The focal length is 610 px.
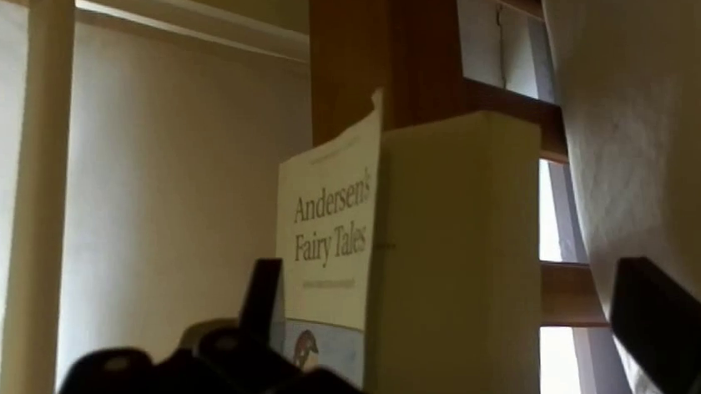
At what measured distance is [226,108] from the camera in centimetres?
34.4

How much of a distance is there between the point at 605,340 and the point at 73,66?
367 millimetres

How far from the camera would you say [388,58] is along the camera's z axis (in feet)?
0.892

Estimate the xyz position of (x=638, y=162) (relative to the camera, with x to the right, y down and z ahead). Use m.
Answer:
(0.131, -0.016, 0.281)

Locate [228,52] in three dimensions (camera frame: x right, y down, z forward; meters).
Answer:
(-0.070, -0.083, 0.351)

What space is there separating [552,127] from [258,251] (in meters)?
0.180

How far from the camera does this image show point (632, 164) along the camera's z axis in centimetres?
28.5

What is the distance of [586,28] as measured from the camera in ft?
1.029

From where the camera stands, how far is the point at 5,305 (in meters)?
0.259

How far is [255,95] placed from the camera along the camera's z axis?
35.7cm

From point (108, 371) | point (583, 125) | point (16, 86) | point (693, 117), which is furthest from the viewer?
point (583, 125)

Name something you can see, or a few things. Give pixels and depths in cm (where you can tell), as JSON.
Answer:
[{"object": "brown headboard", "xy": [350, 4], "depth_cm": 30.0}, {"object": "book", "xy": [442, 273]}]

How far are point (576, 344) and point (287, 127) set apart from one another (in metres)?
0.250

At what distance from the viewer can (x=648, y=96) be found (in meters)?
0.276

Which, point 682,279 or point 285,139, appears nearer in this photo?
point 682,279

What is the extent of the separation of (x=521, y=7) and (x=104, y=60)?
0.757 ft

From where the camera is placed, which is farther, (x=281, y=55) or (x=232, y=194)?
(x=281, y=55)

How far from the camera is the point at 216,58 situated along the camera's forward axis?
0.345 meters
